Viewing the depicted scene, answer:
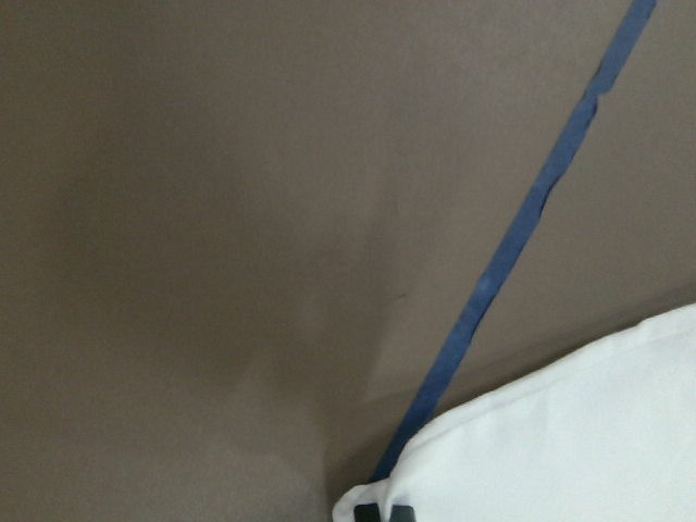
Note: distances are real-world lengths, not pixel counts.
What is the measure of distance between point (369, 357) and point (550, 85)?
0.379 ft

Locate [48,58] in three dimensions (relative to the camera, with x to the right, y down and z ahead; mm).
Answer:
(-80, -55, 133)

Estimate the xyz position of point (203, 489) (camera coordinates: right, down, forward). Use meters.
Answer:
(-0.045, 0.070, 0.157)

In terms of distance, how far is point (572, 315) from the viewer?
0.193 m

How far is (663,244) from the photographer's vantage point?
0.204 m

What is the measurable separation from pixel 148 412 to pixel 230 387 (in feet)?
0.080

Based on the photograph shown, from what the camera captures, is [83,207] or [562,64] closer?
[83,207]

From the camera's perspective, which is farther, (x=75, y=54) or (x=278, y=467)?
(x=278, y=467)

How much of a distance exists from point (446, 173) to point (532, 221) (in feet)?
0.131

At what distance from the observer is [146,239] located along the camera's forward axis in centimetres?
14.5

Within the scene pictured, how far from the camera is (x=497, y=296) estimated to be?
182 mm

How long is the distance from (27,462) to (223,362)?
0.060 m

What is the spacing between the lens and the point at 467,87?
0.170 meters

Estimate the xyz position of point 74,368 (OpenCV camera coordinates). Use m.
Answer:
(-0.078, 0.030, 0.143)

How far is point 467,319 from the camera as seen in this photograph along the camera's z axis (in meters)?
0.179

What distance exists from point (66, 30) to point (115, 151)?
0.033 m

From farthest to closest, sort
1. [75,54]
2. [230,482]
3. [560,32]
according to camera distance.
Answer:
[560,32]
[230,482]
[75,54]

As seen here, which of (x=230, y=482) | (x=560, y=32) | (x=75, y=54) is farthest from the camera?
(x=560, y=32)

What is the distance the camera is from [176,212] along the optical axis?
147mm

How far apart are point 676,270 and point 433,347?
11.3cm

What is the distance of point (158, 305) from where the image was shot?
148 mm

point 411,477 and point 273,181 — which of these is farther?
point 411,477

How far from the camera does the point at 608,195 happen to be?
19.3 centimetres
